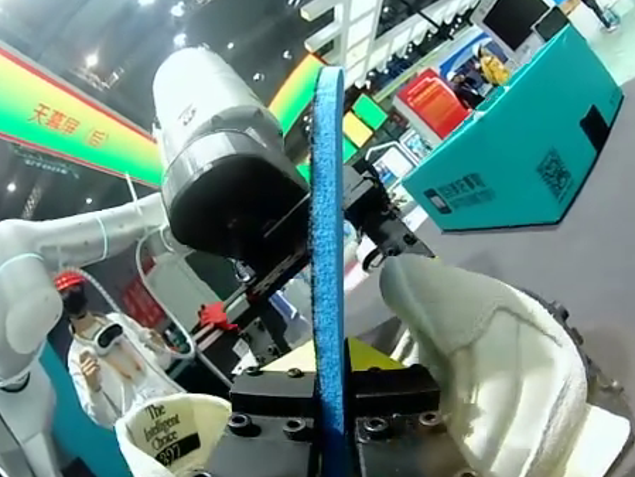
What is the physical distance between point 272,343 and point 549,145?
0.323 meters

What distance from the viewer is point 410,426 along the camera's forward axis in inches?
2.66

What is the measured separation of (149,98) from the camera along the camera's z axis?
5.036m

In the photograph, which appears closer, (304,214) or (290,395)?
(290,395)

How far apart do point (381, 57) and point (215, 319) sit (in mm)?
8401

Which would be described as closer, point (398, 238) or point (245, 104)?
point (398, 238)

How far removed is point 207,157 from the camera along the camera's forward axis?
0.132 meters

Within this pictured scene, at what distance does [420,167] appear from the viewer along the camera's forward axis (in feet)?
1.476

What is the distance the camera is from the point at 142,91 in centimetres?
479.3

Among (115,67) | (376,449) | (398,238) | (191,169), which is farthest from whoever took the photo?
(115,67)

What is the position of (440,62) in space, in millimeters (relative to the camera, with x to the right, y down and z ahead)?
(3408, -4925, 6868)

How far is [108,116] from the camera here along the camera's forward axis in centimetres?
431.4

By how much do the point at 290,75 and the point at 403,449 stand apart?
8.080 meters

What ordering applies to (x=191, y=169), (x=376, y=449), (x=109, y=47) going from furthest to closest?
(x=109, y=47)
(x=191, y=169)
(x=376, y=449)

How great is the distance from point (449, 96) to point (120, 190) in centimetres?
814.5

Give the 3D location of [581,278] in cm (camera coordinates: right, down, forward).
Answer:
(20.1, 3.2, 16.1)

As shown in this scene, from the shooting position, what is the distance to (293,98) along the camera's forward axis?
692.8 cm

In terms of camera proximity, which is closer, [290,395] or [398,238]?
[290,395]

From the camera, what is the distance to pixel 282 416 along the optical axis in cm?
7.7

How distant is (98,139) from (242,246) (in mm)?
6183

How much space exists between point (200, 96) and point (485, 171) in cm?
30.8

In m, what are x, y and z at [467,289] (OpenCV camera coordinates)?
(0.056, 0.020, 0.102)

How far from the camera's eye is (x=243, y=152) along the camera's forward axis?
138 mm
